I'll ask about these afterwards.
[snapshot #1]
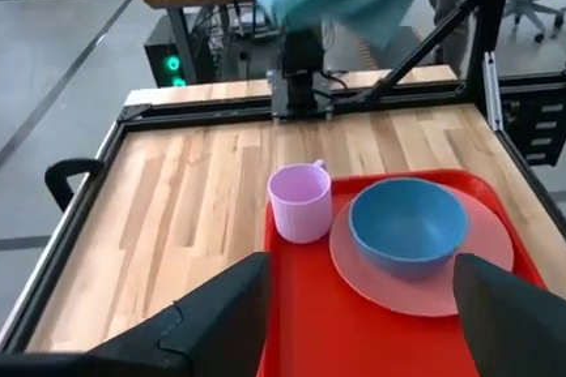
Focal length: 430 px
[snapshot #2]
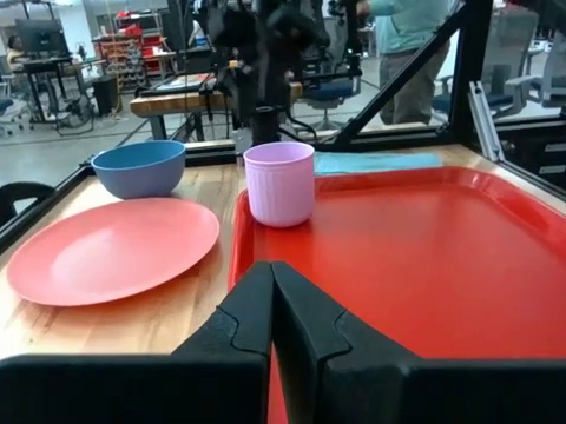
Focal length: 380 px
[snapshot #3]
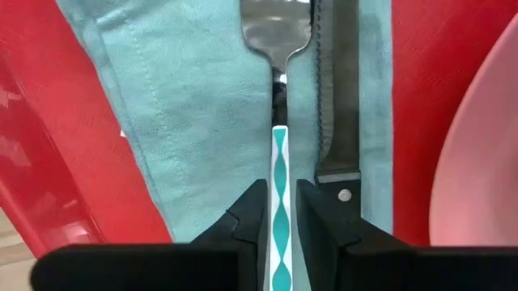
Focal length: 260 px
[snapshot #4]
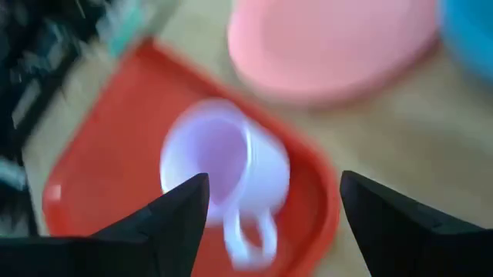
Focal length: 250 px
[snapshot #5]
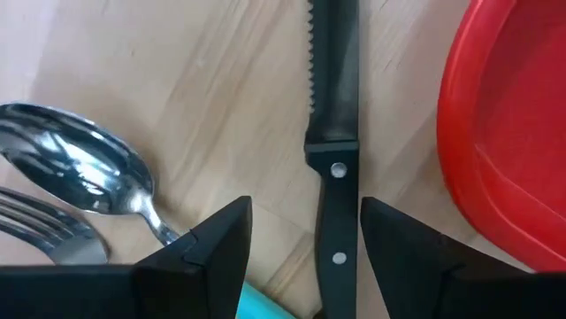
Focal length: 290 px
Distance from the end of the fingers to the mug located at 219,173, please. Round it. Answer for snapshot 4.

~13 centimetres.

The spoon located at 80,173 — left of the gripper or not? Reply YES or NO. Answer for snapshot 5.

YES.

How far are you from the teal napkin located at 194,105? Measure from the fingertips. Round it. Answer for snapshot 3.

~5 centimetres.

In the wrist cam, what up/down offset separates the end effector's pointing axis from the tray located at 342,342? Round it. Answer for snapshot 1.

Down by 27 centimetres.

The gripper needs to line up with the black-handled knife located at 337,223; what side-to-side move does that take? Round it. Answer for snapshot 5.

Right by 1 centimetre.

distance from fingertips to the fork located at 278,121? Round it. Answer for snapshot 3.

~3 centimetres.

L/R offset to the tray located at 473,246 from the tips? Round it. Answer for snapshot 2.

Right by 24 centimetres.

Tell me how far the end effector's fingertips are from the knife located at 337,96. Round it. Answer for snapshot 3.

~5 centimetres.

